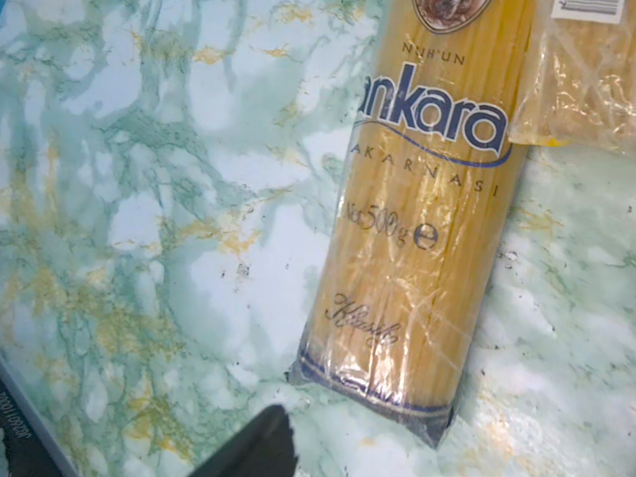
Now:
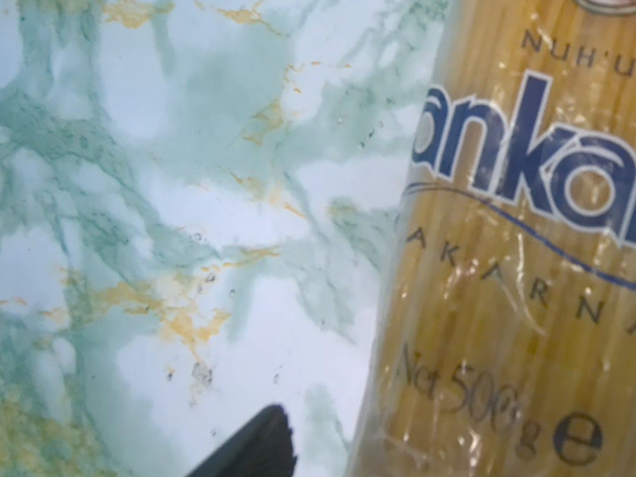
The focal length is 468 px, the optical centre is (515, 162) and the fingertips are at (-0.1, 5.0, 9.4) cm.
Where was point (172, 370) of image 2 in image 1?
[224, 271]
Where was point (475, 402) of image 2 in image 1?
[378, 222]
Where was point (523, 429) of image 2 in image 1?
[399, 232]
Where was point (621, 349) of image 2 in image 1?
[447, 191]
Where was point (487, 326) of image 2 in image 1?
[384, 185]
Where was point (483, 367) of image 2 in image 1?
[382, 205]
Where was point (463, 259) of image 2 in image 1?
[374, 154]
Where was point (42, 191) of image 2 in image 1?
[148, 169]
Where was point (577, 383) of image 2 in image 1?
[425, 208]
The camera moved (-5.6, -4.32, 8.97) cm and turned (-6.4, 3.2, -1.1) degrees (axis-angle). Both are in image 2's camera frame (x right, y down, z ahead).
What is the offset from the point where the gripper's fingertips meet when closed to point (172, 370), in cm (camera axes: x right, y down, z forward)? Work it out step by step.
Same point in image 1: (224, 271)
Lens distortion: small
Corrected for the turn = (224, 271) rotated by (6.4, -3.2, 1.1) degrees = (191, 214)
Parallax in y = 214 − 370 = -156 px
Pixels from centre = 214 − 162 = 52 px
Depth = (focal length × move down − pixels from centre × move ahead) / parallax = (468 × (-4.32) − 52 × 8.97) / (-156) = (-2021.76 − 466.44) / (-156) = -2488.2 / (-156) = 15.9 cm
Right of the camera ≈ -11.8 cm
Down from the camera ≈ 6.7 cm
From the fingertips = (right, down, depth) − fingertips = (-11.8, 6.7, 15.9) − (-0.1, 5.0, 9.4) = (-11.7, 1.7, 6.5) cm
Between the fingers? no
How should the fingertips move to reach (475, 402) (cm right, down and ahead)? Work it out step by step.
Same point in image 1: (378, 222)
Lens distortion: small
Corrected for the turn = (378, 222) rotated by (6.4, -3.2, 1.1) degrees = (350, 167)
Parallax in y = 167 − 402 = -235 px
Pixels from centre = 167 − 162 = 5 px
Depth = (focal length × move down − pixels from centre × move ahead) / parallax = (468 × (-4.32) − 5 × 8.97) / (-235) = (-2021.76 − 44.85) / (-235) = -2066.61 / (-235) = 8.8 cm
Right of the camera ≈ -0.8 cm
Down from the camera ≈ 4.2 cm
From the fingertips = (right, down, depth) − fingertips = (-0.8, 4.2, 8.8) − (-0.1, 5.0, 9.4) = (-0.7, -0.8, -0.6) cm
Between the fingers? maybe
